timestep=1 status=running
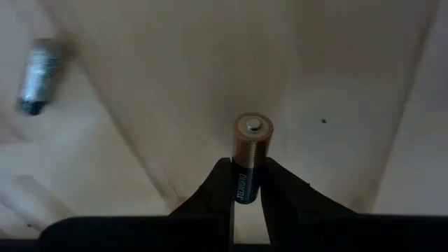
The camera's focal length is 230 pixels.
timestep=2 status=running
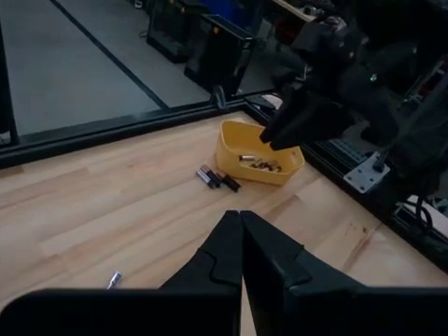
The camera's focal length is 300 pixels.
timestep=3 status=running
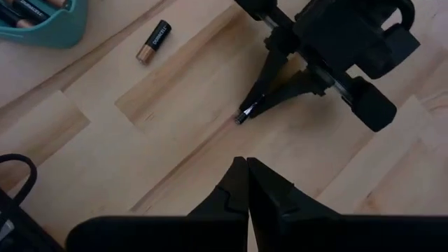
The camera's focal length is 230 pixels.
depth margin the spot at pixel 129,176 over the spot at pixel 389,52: 6cm
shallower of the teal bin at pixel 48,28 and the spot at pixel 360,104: the teal bin at pixel 48,28
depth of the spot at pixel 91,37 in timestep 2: 265cm
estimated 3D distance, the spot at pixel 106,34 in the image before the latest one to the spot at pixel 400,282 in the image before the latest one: 302cm
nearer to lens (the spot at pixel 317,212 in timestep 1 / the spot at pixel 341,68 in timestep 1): the spot at pixel 317,212 in timestep 1
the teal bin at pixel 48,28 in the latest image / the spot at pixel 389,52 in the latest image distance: 27cm
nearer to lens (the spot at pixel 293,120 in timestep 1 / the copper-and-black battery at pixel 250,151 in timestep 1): the copper-and-black battery at pixel 250,151 in timestep 1
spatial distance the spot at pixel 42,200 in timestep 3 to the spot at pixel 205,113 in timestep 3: 18cm
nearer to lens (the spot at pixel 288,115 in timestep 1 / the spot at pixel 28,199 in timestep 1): the spot at pixel 288,115 in timestep 1
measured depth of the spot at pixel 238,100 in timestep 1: 10cm
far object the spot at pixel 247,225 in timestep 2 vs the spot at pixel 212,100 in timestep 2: the spot at pixel 212,100 in timestep 2
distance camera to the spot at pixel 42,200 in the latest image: 22cm
